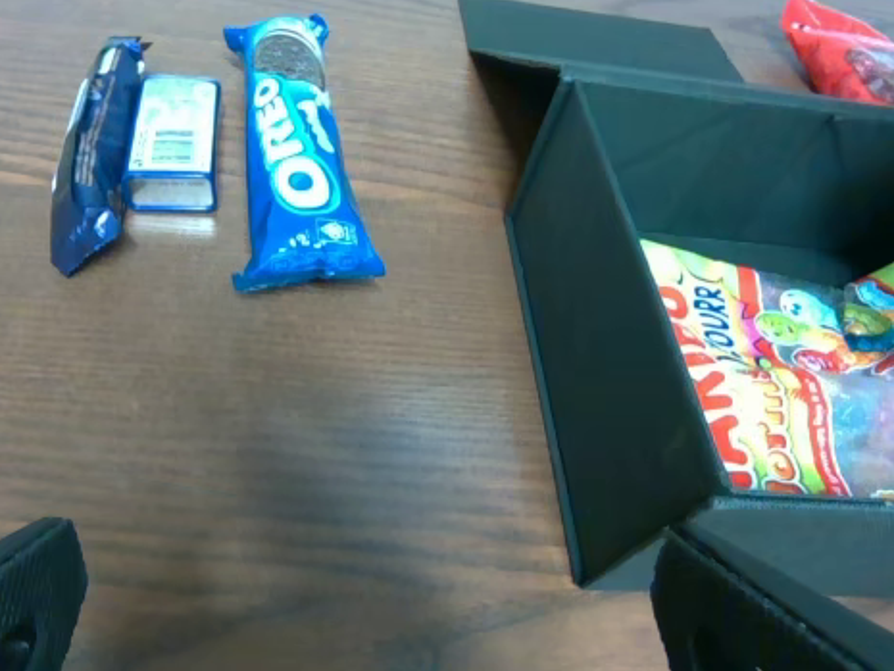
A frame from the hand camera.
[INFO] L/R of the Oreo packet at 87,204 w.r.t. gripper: left
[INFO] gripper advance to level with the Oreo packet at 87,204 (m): 0.17
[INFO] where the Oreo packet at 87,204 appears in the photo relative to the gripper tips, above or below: above
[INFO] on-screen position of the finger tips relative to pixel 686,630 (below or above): above
